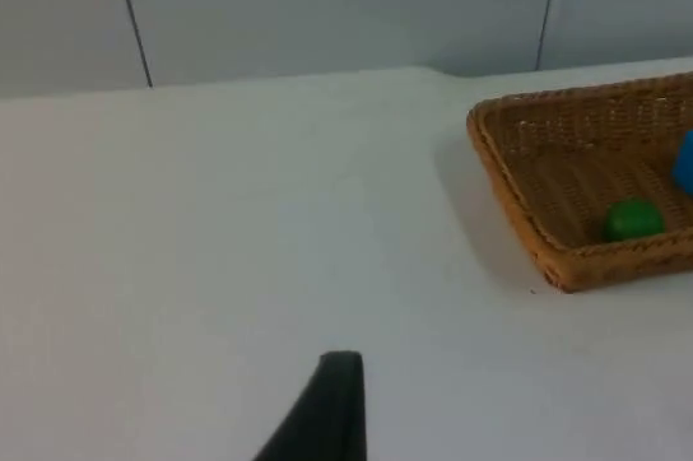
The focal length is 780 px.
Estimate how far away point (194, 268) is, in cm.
59.8
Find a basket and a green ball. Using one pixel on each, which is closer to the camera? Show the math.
Basket: pixel (564, 153), depth ≈ 68.4 cm
Green ball: pixel (632, 219), depth ≈ 57.5 cm
Comparison: 57.5 < 68.4
Closer to the camera: green ball
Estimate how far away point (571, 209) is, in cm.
63.4
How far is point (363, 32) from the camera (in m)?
0.767
